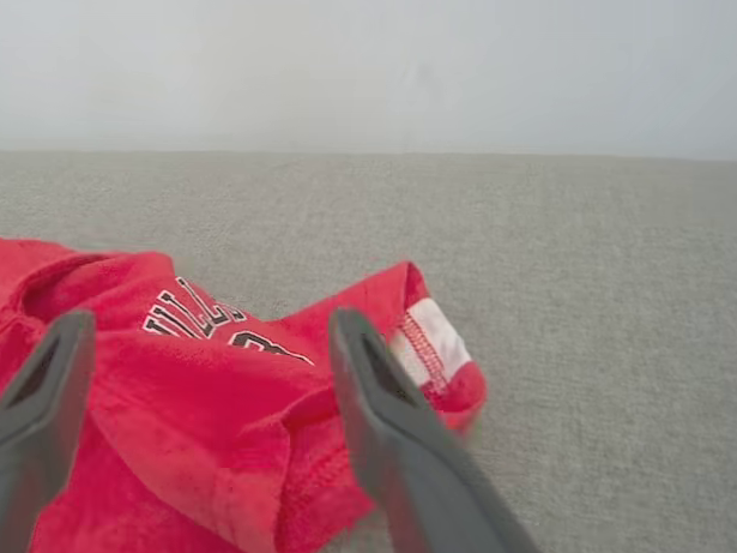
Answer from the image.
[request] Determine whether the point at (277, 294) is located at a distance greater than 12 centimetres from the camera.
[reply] yes
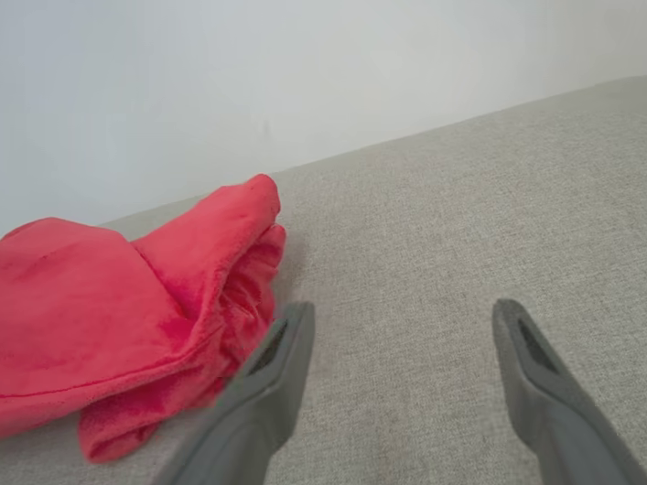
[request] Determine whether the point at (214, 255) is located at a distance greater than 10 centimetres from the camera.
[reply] yes
